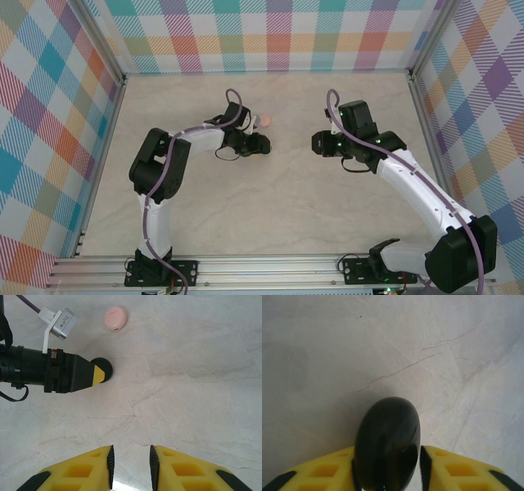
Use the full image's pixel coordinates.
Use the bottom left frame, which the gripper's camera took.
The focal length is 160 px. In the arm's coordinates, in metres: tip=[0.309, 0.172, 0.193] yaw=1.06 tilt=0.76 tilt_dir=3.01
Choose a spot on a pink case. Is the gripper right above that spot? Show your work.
Pink case: pixel (115, 318)
Going straight down, the gripper lands at: (168, 439)
Error right in the picture ≈ -0.086 m
Error up in the picture ≈ 0.236 m
Picture right, in the arm's axes = (cos(yaw), sin(yaw)) = (cos(1.06), sin(1.06)) = (0.489, 0.872)
Picture up, in the arm's axes = (-sin(yaw), cos(yaw)) = (-0.872, 0.489)
Move = error right × picture right + error up × picture up = -0.086 × (0.489, 0.872) + 0.236 × (-0.872, 0.489) = (-0.248, 0.040) m
Goal = tip + move = (0.309, 0.172) + (-0.248, 0.040) = (0.061, 0.212) m
Length of the move = √((-0.248)² + 0.040²) = 0.251 m
Lined up (within 0.02 m)? 0.251 ≥ 0.02, so no
